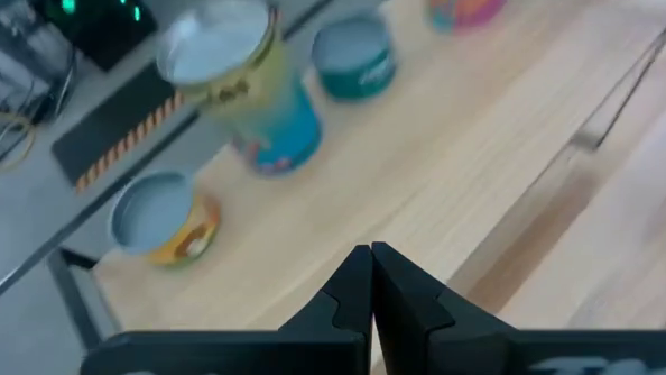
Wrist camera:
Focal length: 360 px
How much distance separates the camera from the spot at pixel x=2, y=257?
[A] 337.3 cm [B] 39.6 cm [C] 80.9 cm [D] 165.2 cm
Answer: D
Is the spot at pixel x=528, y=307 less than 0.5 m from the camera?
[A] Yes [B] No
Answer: A
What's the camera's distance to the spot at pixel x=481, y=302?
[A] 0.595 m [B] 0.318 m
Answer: B
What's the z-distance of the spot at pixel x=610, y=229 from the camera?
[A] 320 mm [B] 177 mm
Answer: A
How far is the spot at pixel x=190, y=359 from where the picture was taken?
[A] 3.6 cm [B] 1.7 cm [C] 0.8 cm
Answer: A
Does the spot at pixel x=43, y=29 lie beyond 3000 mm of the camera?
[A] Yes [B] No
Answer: B
